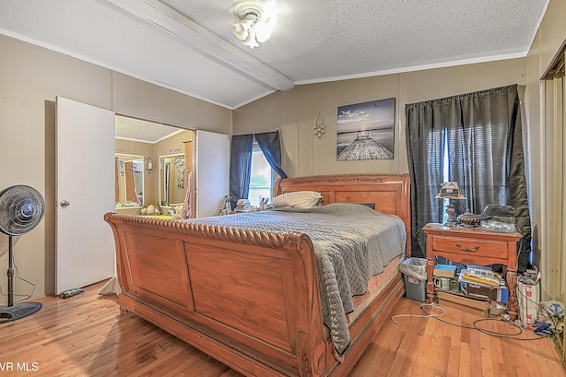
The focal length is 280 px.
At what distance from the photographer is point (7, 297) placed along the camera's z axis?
2.69 meters

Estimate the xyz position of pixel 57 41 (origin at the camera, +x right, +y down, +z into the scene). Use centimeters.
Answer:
(-235, -153, 294)

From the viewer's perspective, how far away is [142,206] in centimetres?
654

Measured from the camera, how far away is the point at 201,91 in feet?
14.6

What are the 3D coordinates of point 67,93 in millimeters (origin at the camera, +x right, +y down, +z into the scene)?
(-2408, -1063, 3150)

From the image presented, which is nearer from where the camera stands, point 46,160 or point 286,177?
point 46,160

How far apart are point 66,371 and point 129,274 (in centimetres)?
82

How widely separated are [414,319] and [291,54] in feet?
9.82

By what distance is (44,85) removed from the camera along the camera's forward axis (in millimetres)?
2983

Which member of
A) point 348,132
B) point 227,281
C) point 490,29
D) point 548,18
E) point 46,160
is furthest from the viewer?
point 348,132

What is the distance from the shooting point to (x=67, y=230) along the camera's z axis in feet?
9.99

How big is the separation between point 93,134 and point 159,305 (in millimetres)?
2280

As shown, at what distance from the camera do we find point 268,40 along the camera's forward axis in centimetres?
296

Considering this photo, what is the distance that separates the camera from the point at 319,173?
408 centimetres

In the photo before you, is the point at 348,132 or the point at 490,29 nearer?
the point at 490,29

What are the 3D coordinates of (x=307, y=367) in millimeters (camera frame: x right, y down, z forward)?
(112, 820, 1282)

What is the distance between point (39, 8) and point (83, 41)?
0.49 m

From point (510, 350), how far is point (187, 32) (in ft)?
12.2

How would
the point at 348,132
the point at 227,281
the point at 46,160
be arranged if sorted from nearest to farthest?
the point at 227,281 < the point at 46,160 < the point at 348,132

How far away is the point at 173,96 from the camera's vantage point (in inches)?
167

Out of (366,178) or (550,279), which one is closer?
(550,279)

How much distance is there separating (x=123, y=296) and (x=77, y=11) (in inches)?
101

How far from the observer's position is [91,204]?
3273 millimetres
